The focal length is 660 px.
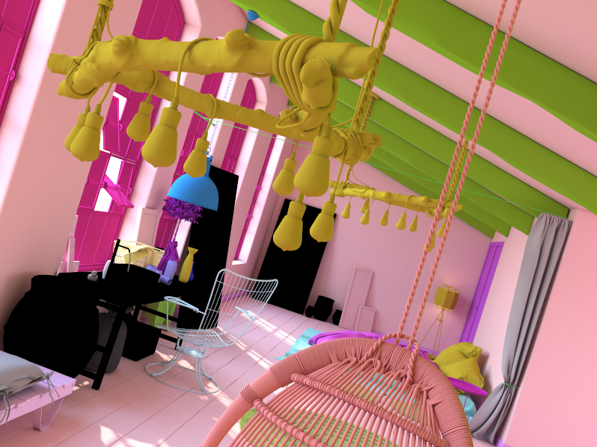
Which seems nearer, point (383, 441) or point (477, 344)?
point (383, 441)

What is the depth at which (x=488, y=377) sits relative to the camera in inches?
381

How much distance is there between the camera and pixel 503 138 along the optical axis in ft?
20.1

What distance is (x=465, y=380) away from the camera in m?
9.29

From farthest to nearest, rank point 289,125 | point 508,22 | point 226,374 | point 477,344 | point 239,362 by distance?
1. point 477,344
2. point 239,362
3. point 226,374
4. point 508,22
5. point 289,125

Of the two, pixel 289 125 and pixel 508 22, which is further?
pixel 508 22

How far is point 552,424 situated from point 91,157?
6845 millimetres

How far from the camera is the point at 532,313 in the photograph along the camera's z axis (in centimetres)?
780

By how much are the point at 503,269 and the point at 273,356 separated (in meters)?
4.49

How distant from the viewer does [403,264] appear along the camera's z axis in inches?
544

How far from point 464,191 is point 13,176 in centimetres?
712

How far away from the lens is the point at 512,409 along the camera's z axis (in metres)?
7.73

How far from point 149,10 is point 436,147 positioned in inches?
151

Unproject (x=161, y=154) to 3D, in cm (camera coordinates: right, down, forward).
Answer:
(-39, -20, 188)

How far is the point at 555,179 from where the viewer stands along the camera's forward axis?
19.8ft

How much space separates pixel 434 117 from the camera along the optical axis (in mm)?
6234

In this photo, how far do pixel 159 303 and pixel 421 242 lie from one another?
7.28 m

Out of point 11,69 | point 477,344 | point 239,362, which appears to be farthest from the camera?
point 477,344

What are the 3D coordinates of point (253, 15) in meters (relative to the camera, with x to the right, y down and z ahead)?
(-0.45, -2.06, 6.52)

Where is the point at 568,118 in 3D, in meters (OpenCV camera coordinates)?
(1.65, -0.64, 4.10)

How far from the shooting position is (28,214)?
490 cm

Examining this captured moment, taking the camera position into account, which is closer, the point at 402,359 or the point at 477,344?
the point at 402,359

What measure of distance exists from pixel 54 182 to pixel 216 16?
3217 millimetres
